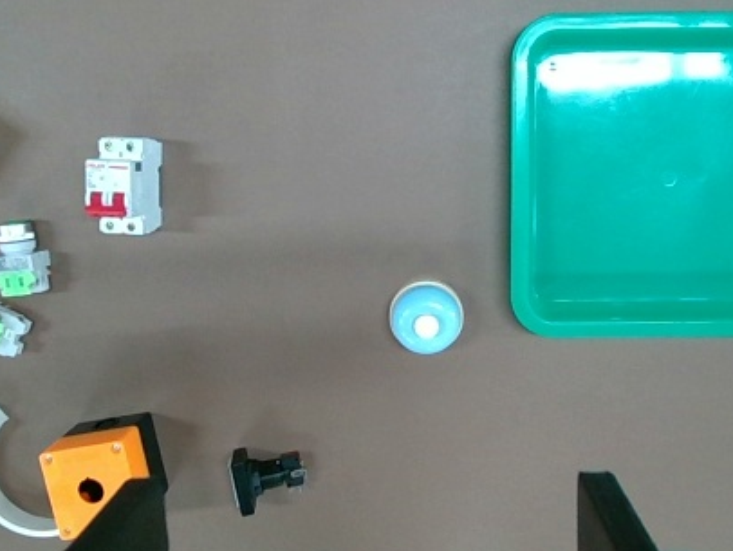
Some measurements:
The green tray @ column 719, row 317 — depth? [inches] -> 22.5 inches, roughly.
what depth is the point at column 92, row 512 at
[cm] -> That's 60.7 centimeters.
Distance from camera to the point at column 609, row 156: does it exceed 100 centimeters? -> Nope.
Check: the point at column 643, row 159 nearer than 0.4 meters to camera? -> Nope.
